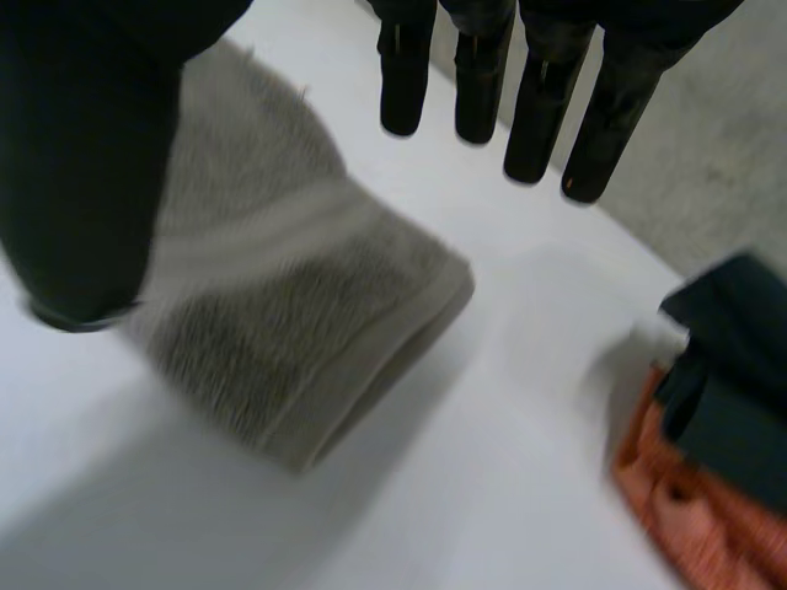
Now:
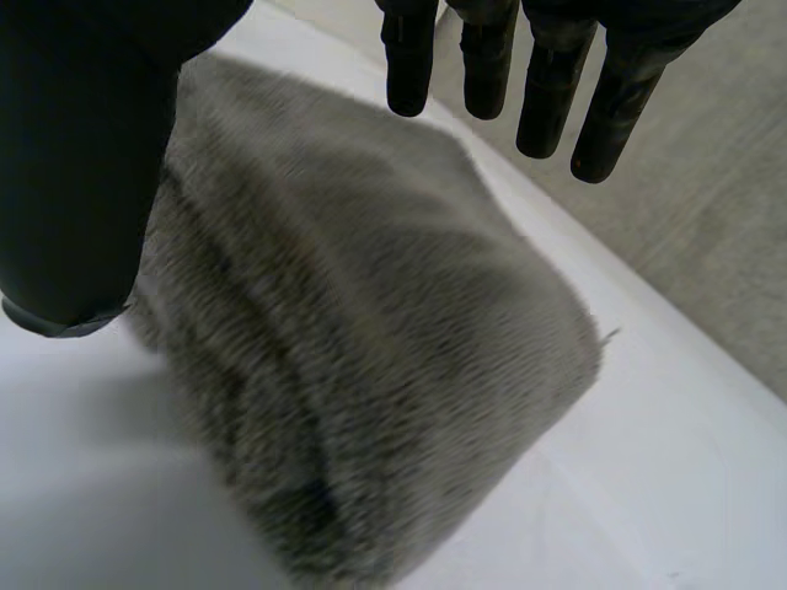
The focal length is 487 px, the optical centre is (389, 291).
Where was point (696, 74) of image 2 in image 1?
out of view
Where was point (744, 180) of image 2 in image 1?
out of view
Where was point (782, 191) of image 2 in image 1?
out of view
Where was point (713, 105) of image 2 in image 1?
out of view
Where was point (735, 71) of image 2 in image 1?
out of view
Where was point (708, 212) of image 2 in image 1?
out of view
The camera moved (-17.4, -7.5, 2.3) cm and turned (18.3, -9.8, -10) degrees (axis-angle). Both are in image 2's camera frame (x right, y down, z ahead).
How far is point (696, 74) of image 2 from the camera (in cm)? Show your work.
Same point in image 1: out of view, so can't triangulate
Depth ≈ 63.8 cm
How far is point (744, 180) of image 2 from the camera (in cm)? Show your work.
Same point in image 1: out of view, so can't triangulate
Depth ≈ 60.5 cm
